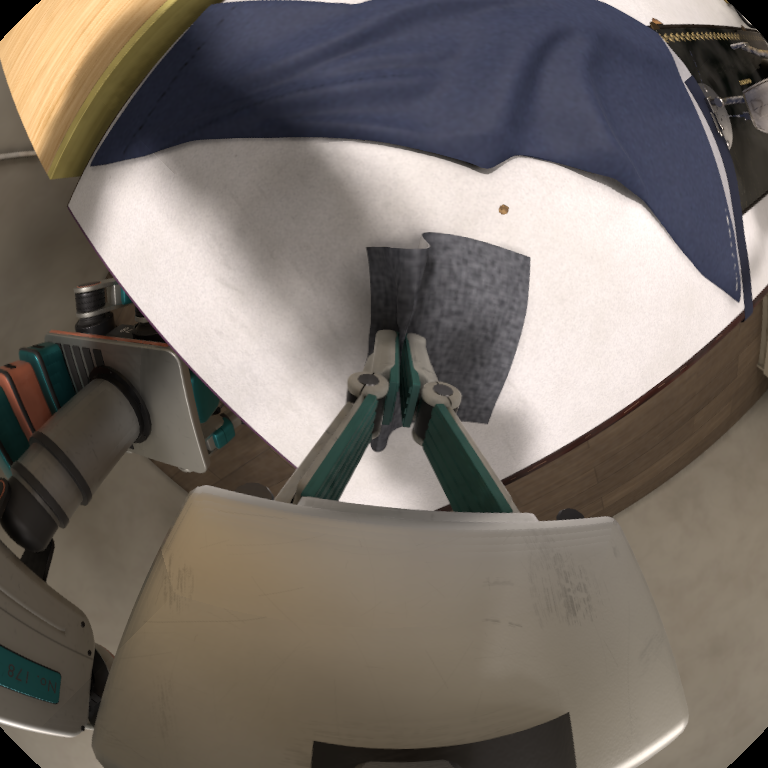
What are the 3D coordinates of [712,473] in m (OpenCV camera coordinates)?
(2.226, 0.606, 1.183)

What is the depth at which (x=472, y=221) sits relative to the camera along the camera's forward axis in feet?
0.51

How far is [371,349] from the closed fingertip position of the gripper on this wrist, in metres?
0.03

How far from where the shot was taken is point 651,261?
155mm

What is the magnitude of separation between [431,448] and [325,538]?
0.269ft

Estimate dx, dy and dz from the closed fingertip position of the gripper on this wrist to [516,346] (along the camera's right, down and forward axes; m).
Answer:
(0.080, -0.013, 0.022)

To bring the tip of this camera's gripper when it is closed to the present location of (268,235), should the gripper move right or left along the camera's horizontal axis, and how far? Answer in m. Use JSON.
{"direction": "left", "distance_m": 0.077}

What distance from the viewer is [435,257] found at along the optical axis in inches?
6.61

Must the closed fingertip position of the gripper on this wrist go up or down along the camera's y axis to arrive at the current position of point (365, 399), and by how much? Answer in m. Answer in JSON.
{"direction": "down", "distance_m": 0.018}

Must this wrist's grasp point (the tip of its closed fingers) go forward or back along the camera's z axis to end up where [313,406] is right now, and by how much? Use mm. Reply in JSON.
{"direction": "forward", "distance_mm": 53}

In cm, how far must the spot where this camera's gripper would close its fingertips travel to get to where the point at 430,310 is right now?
4.1

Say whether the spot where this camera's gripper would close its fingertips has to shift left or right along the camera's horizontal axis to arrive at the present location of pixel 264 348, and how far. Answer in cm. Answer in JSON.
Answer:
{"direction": "left", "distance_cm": 9.0}

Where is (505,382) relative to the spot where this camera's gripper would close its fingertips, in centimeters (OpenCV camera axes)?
(7.9, 1.1, 3.9)

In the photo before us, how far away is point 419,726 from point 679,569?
2276mm

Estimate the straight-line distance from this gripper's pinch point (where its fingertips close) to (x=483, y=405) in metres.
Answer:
0.09

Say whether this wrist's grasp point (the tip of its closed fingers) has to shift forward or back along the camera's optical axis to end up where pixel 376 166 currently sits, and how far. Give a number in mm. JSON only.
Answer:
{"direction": "back", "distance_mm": 30}

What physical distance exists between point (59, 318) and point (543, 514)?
8.366ft

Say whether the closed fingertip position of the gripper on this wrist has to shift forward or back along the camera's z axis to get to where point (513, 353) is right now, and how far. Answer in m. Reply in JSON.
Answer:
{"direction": "forward", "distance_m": 0.025}

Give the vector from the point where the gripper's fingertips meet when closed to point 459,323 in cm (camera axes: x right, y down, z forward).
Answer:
(3.9, -2.6, 1.7)

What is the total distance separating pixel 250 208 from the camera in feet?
0.50
